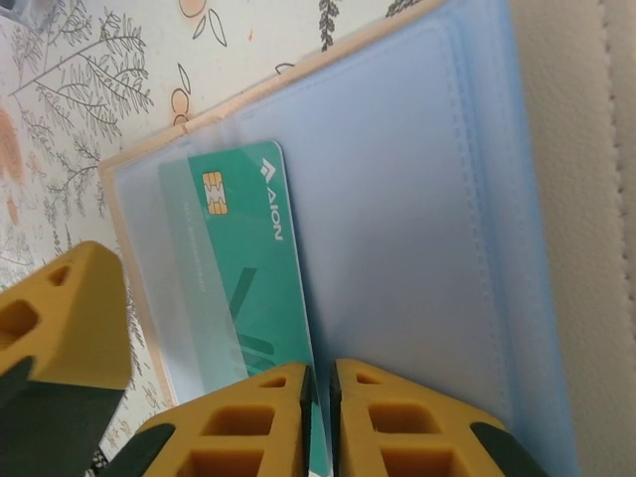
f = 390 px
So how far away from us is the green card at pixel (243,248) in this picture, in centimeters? 10.6 centimeters
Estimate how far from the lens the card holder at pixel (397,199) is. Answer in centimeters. 7.4 centimeters
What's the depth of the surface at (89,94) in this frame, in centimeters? 15.5 centimeters
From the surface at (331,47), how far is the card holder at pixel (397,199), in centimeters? 3.5 centimeters
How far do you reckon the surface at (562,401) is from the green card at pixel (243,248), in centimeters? 7.8 centimeters
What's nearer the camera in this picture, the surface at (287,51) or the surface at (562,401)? the surface at (562,401)
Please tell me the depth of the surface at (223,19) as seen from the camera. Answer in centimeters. 9.8 centimeters
